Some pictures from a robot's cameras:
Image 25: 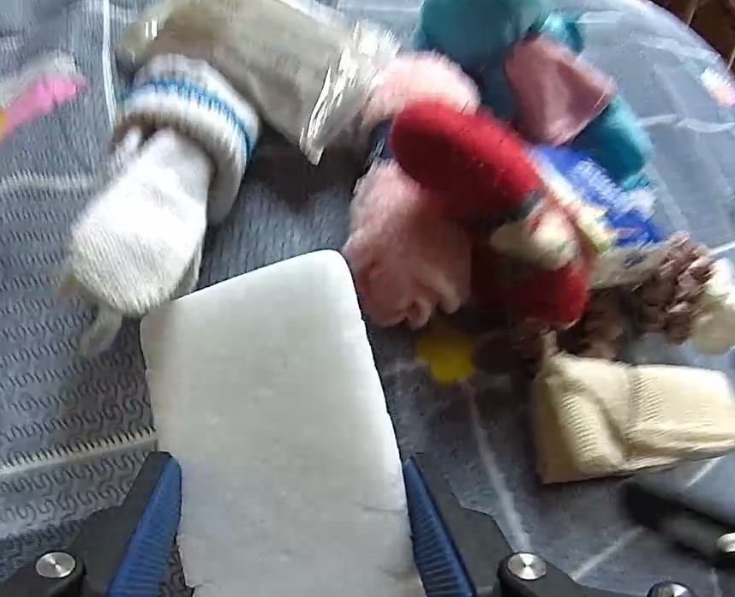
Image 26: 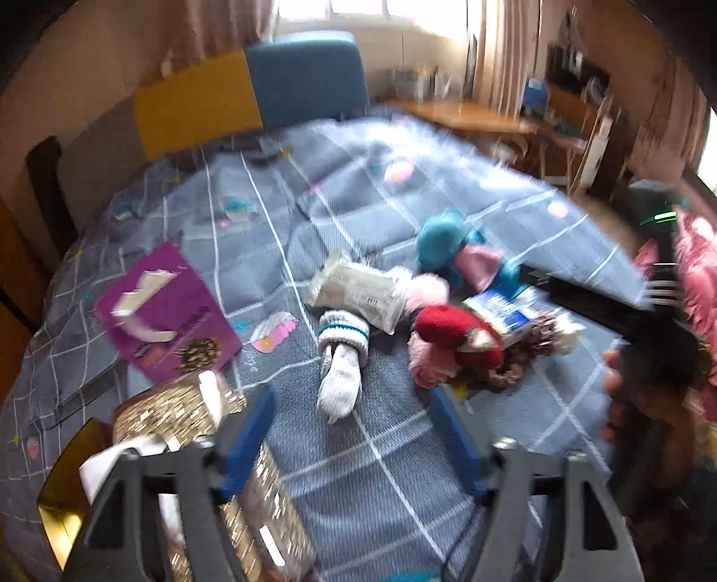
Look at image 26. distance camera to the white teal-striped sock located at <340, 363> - 9.5 in
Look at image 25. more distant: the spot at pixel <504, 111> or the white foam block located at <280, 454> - the spot at pixel <504, 111>
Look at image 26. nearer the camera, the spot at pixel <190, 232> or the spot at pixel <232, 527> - the spot at pixel <232, 527>
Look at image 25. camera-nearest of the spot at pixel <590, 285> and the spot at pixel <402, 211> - the spot at pixel <402, 211>
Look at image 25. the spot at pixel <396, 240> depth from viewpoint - 6.9 in
